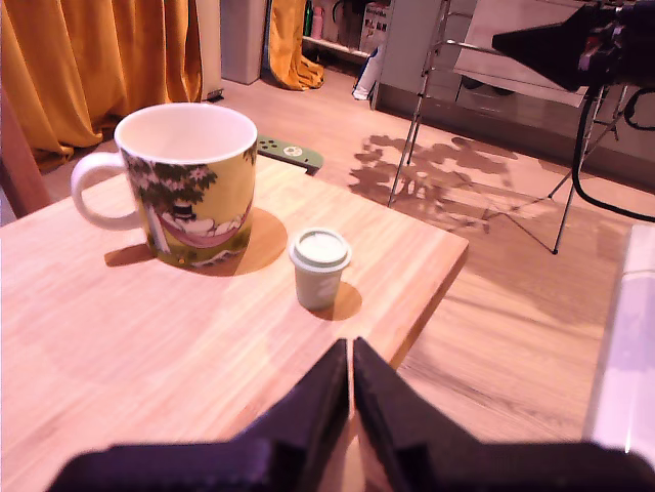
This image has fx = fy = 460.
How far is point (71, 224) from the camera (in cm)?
32.1
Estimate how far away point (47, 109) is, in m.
1.525
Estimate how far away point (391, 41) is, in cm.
219.4
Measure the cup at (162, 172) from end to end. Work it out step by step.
True span: about 10.0 cm
Opposite edges: (156, 256), (168, 103)
Apparent span = sqrt((168 - 156)^2 + (256 - 103)^2) = 153 px
